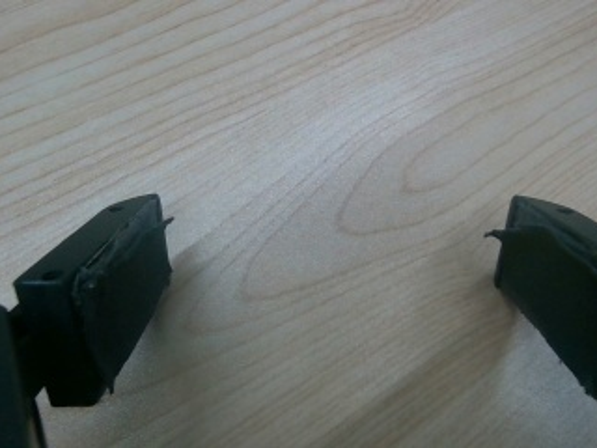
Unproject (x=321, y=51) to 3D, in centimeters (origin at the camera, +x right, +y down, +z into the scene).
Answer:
(0.8, -5.7, 13.3)

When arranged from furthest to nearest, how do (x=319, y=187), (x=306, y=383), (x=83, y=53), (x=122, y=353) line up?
1. (x=83, y=53)
2. (x=319, y=187)
3. (x=306, y=383)
4. (x=122, y=353)

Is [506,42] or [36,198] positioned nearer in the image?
[36,198]

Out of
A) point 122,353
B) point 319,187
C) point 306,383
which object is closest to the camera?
point 122,353

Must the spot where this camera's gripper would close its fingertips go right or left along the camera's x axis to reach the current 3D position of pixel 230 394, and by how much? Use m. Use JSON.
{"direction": "left", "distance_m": 0.027}

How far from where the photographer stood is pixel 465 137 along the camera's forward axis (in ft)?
0.392

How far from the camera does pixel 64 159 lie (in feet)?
0.381

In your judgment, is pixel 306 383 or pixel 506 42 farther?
pixel 506 42

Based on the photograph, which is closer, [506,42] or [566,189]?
[566,189]

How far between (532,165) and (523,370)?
58mm

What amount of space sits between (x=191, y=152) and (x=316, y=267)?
0.050 m

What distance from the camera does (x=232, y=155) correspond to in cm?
11.6

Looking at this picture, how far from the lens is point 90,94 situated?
12.6 cm

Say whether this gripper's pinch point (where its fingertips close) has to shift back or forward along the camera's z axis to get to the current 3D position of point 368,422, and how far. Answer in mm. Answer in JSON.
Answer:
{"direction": "back", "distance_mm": 24}

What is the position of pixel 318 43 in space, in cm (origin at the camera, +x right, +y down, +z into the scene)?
(0.7, -6.0, 13.4)

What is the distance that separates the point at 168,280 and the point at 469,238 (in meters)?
0.079

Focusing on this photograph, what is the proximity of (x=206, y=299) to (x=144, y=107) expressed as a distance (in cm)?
6.4

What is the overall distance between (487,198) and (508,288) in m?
0.027

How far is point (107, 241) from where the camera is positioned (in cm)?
7.0

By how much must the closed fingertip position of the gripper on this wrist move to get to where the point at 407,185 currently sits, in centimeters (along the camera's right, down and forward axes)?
(1.9, -1.7, 0.0)

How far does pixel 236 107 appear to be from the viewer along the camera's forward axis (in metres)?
0.123

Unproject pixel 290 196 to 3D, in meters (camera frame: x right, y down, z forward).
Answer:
(-0.002, -0.007, 0.111)

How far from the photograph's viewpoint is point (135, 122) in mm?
121

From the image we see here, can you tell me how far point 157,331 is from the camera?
0.318ft

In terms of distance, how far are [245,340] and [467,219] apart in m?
0.066

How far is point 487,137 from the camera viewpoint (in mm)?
119

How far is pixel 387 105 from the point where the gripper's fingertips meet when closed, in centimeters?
4.7
